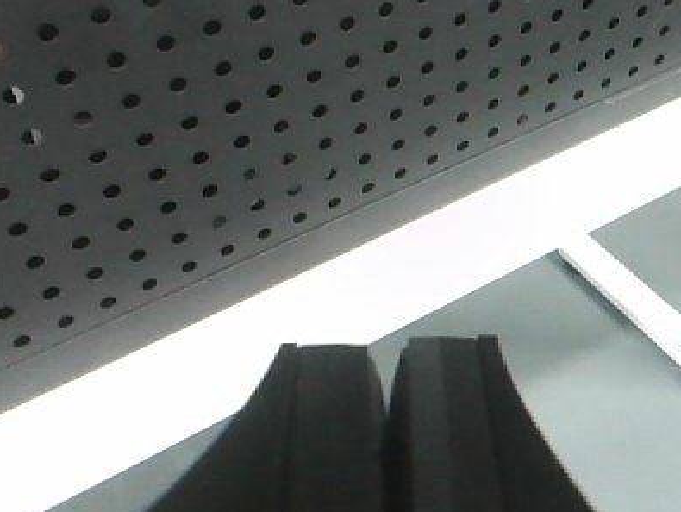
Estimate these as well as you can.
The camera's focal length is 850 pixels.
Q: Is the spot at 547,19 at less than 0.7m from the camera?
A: yes
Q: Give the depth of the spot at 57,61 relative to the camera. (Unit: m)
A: 0.255m
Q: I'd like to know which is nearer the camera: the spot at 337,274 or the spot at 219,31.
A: the spot at 219,31
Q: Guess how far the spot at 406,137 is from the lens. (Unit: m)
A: 0.339m
